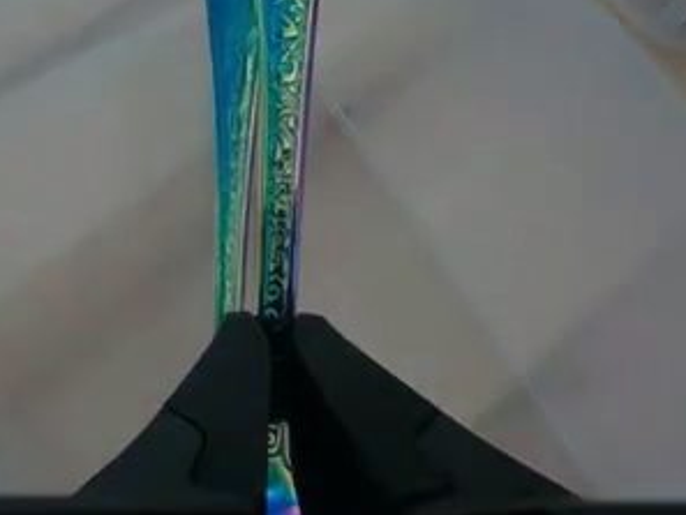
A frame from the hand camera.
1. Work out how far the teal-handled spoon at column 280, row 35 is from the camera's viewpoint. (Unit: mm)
Approximately 98mm
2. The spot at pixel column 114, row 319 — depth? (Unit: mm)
Approximately 165mm
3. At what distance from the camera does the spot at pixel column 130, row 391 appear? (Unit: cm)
Approximately 16.0cm
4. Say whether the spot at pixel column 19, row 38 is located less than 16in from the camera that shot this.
Yes
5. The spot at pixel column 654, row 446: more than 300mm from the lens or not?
No
